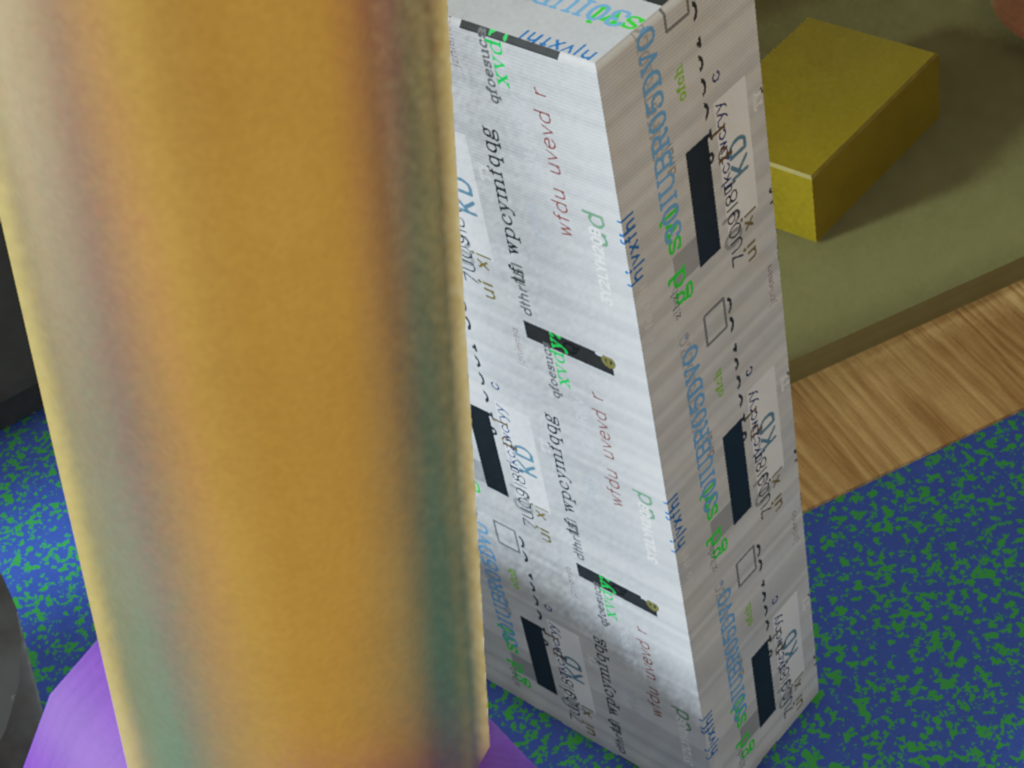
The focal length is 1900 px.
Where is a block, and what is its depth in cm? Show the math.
Pixel: (840, 118)
Opposite edges: (769, 54), (886, 169)
Span in the image = √((886 − 769)² + (169 − 54)²) = 164 px
True span ≈ 4.6 cm
Distance = focal length × true span / span in the image = 1900 × 4.6 / 164 = 53.3 cm
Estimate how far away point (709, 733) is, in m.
0.367
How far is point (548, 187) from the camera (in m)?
0.286
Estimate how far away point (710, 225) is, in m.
0.300
